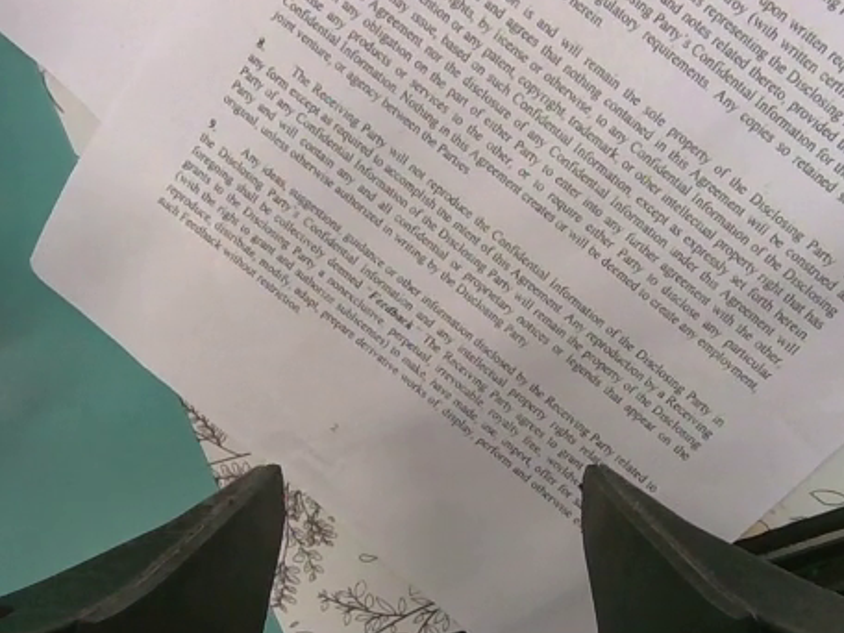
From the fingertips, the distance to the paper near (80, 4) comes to 17 centimeters.
